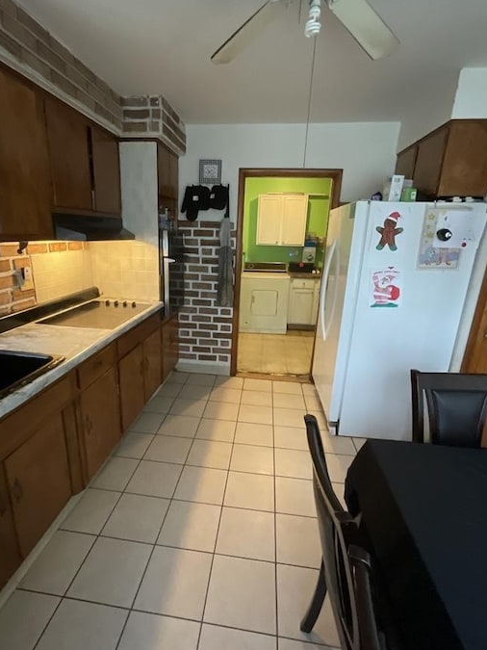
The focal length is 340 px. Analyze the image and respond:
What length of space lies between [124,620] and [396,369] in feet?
6.91

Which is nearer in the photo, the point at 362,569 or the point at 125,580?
the point at 362,569

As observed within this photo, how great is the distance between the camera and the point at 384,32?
122 cm

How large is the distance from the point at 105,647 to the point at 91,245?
8.42ft

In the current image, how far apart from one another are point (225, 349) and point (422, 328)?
1811mm

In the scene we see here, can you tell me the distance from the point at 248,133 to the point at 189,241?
108 cm

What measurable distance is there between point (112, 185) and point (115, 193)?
0.20 feet

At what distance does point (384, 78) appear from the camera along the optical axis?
216cm

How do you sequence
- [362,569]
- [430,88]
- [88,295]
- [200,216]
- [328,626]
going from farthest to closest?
[200,216] > [88,295] > [430,88] > [328,626] > [362,569]

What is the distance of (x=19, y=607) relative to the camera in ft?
4.25

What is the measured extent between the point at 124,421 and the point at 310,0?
2.25 meters

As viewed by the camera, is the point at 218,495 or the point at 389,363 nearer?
the point at 218,495

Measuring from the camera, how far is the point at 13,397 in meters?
1.20

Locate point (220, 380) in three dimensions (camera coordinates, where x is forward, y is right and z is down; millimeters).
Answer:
(3461, -245, 574)

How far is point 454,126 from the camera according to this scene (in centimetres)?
216

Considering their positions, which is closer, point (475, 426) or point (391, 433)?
point (475, 426)

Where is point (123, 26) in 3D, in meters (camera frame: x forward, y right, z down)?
(1.60, -0.57, -1.40)

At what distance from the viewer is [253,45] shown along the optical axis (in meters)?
1.78

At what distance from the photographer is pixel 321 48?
181 centimetres

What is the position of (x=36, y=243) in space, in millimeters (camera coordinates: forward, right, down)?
(2140, -1359, -533)

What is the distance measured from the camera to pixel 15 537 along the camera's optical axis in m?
1.29

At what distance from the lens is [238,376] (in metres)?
3.59

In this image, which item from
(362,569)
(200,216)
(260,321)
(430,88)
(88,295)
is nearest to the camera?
(362,569)
